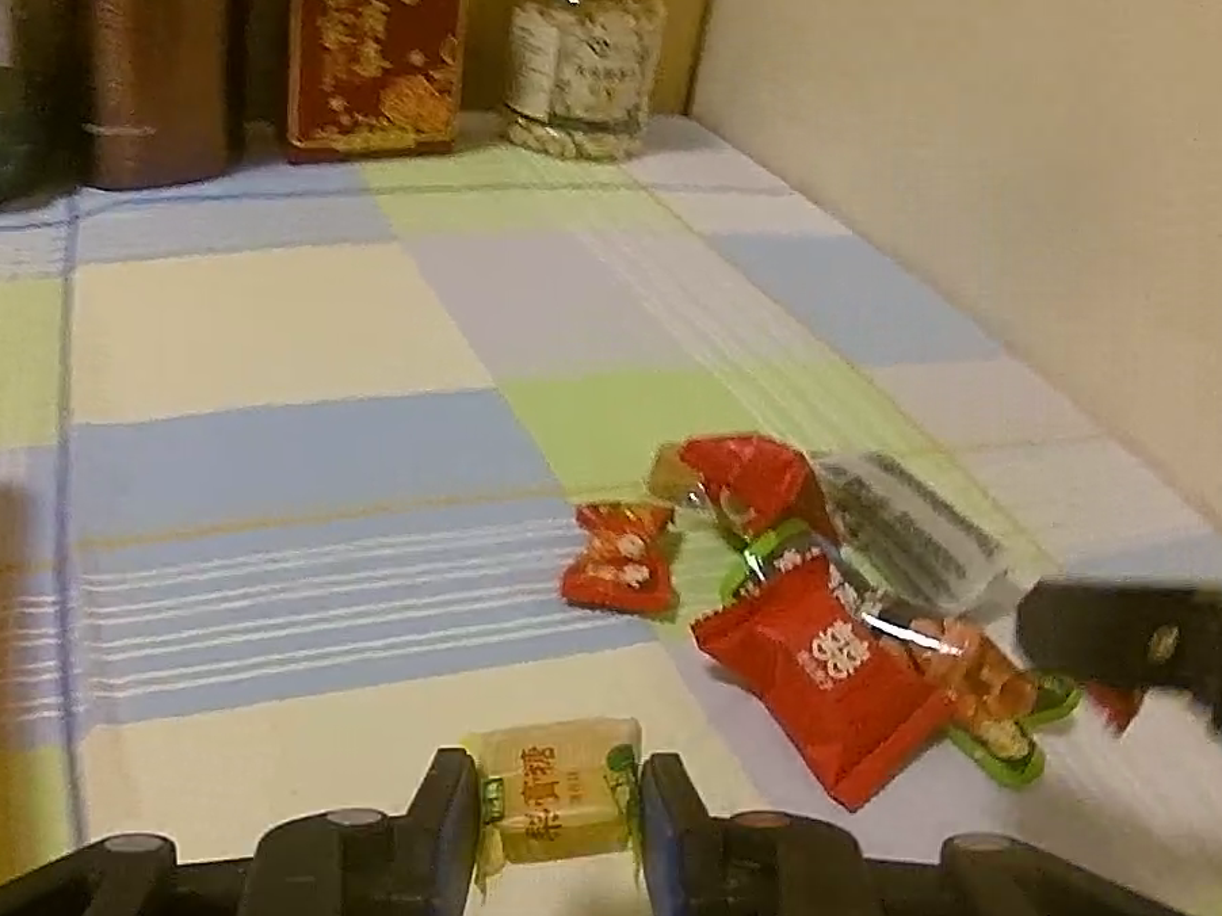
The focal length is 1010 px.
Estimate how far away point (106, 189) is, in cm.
52.4
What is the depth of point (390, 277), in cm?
47.2
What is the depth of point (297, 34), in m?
0.519
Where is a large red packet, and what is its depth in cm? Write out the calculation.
Position in the image: (848, 701)
Edges: (749, 593), (905, 759)
Span in the image = sqrt((905 - 749)^2 + (759 - 593)^2) = 228 px
Physical span: about 6.5 cm
Distance = focal length * physical span / span in the image = 1010 * 6.5 / 228 = 28.8 cm
